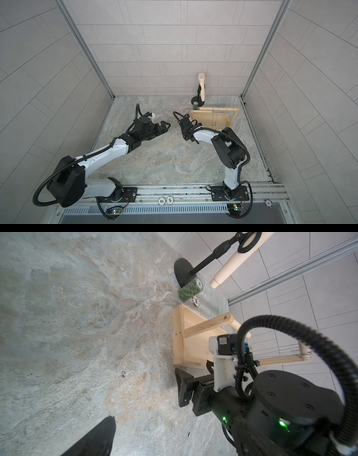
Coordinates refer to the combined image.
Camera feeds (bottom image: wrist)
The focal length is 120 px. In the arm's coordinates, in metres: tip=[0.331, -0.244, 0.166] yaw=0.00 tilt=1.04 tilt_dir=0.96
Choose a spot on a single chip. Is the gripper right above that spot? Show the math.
Single chip: at (195, 301)
Going straight down, the gripper lands at: (105, 406)
Offset right in the image ~ 0.240 m
Offset up in the image ~ 0.307 m
Image right, in the arm's axes = (cos(yaw), sin(yaw)) = (cos(0.00), sin(0.00)) = (1.000, 0.000)
Image up, in the arm's axes = (-sin(yaw), cos(yaw)) = (0.000, 1.000)
Move = offset right * image right + offset up * image up = 0.240 * (1.000, 0.000) + 0.307 * (0.000, 1.000) = (0.240, 0.307) m
New position = tip + move = (0.331, -0.244) + (0.240, 0.307) = (0.571, 0.063) m
Distance to move = sqrt(0.240**2 + 0.307**2) = 0.390 m
Lined up (within 0.02 m)? 0.390 >= 0.02, so no
